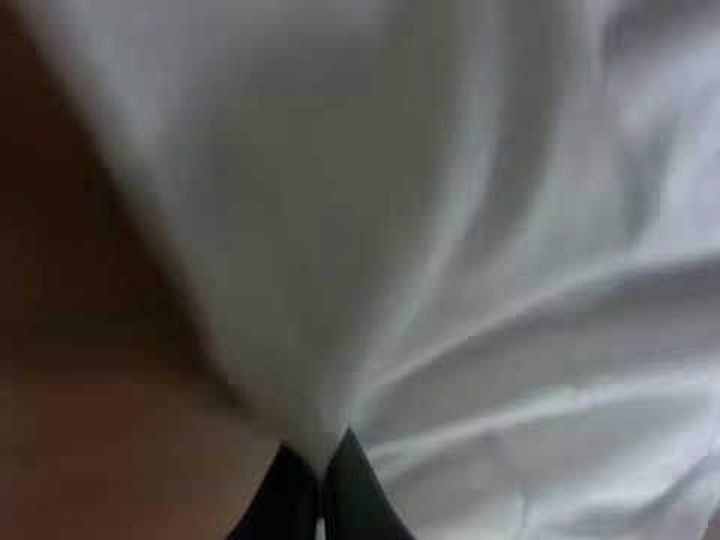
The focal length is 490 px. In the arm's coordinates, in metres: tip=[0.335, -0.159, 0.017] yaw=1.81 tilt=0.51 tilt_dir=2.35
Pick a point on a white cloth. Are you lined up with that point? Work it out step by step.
White cloth: pixel (465, 192)
Where the gripper would land: (272, 386)
Offset right in the picture ≈ 0.053 m
Offset up in the picture ≈ 0.048 m
Picture right, in the arm's axes = (cos(yaw), sin(yaw)) = (cos(1.81), sin(1.81)) = (-0.237, 0.972)
Picture up, in the arm's axes = (-sin(yaw), cos(yaw)) = (-0.972, -0.237)
Move = offset right · picture right + offset up · picture up = 0.053 · (-0.237, 0.972) + 0.048 · (-0.972, -0.237) = (-0.059, 0.040) m
New position = tip + move = (0.335, -0.159) + (-0.059, 0.040) = (0.276, -0.119) m
Distance to move = √((-0.059)² + 0.040²) = 0.071 m
Lined up (within 0.02 m)? 0.071 ≥ 0.02, so no
